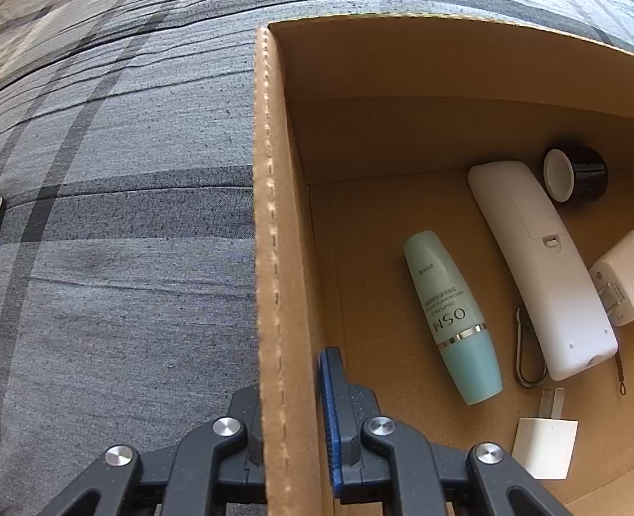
### depth of the surface at (158, 323) relative to the surface at (377, 72), how much more
Measure in millimetres. Use a full sentence.
The depth gap between the surface at (377, 72) and the farther surface at (158, 323) is 44 mm.

### I wonder if the surface at (121, 97) is further away from the camera than the surface at (357, 358).
Yes.

### Which of the surface at (408, 137) and the surface at (273, 173) is at the front, depth-wise? Use a full sentence.
Comparing how far the surface at (408, 137) and the surface at (273, 173) are from the camera, the nearer is the surface at (273, 173).

### Need depth of the surface at (328, 181) from the camera. Measure in millimetres. Use a full sentence.
The estimated depth of the surface at (328, 181) from the camera is 207 mm.

